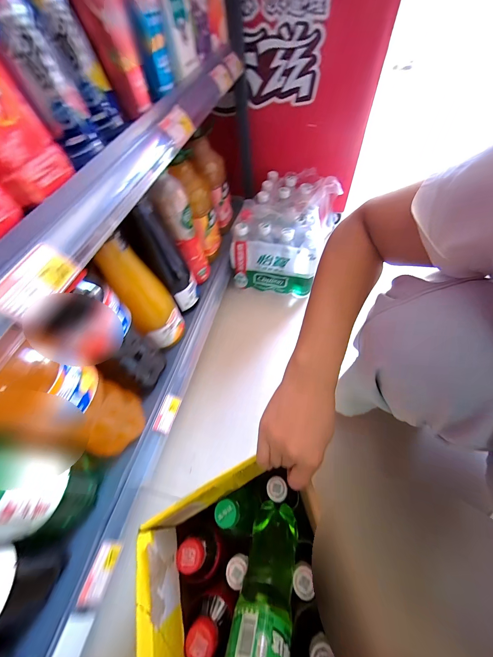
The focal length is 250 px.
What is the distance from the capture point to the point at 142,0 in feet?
1.054

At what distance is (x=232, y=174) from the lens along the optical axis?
0.911 meters

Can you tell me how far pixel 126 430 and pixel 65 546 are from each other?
0.180 metres

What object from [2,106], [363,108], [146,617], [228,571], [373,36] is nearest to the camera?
[2,106]

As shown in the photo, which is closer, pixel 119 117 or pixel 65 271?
pixel 65 271

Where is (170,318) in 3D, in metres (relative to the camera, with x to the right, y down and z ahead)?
(-0.166, -0.025, 0.556)

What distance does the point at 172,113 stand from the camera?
39.4 centimetres

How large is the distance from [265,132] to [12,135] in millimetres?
758

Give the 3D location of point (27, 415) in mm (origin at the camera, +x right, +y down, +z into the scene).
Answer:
(-272, 106, 323)

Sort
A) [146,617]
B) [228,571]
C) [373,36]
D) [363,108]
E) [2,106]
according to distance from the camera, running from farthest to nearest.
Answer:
1. [363,108]
2. [373,36]
3. [228,571]
4. [146,617]
5. [2,106]

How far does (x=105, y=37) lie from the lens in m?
0.305

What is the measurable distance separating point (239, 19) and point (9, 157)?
2.219ft

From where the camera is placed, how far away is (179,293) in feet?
1.966

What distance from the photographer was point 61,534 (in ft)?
1.344

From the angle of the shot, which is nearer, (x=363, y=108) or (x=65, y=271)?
(x=65, y=271)

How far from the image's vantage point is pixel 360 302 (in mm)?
312

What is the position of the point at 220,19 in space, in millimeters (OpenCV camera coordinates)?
(-55, -663, 517)

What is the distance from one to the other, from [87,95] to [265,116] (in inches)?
23.60

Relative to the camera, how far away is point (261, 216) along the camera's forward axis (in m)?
0.712

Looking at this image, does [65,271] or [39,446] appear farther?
[39,446]

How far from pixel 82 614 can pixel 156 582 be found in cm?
27.5

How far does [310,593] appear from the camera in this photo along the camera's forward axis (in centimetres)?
31.4

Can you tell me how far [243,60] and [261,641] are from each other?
1022 mm
